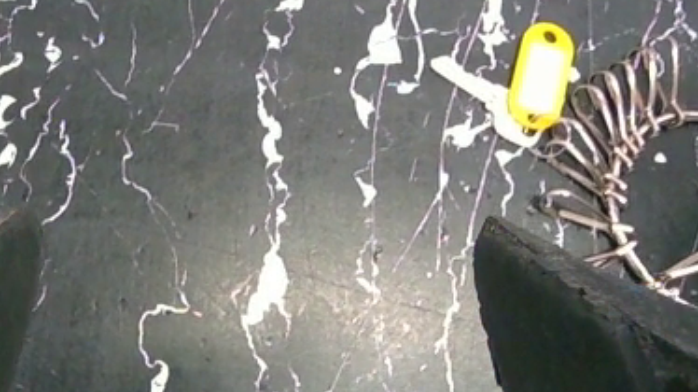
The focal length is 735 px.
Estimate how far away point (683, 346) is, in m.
0.08
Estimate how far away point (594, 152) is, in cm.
29.4
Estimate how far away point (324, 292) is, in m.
0.27
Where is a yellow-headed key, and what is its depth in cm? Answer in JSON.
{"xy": [538, 75], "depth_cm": 29.8}
